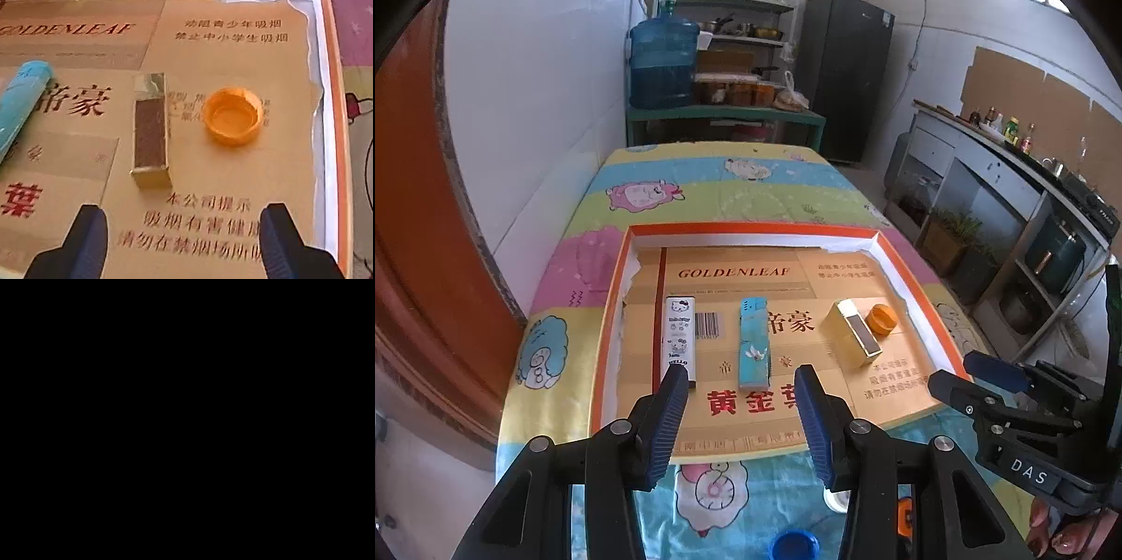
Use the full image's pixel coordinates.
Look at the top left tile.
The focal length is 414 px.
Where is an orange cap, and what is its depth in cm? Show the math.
Location: (235, 114)
Edge pixels: (203, 117), (264, 117)
Size in the image = 264 - 203 = 61 px
Actual size ≈ 3.2 cm
Distance = focal length · actual size / size in the image = 414 · 3.2 / 61 = 21.7 cm
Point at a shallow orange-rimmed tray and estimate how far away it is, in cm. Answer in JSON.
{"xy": [334, 69], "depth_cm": 20.5}
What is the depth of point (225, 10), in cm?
28.5
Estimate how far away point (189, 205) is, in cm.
19.3
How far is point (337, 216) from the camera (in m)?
0.163
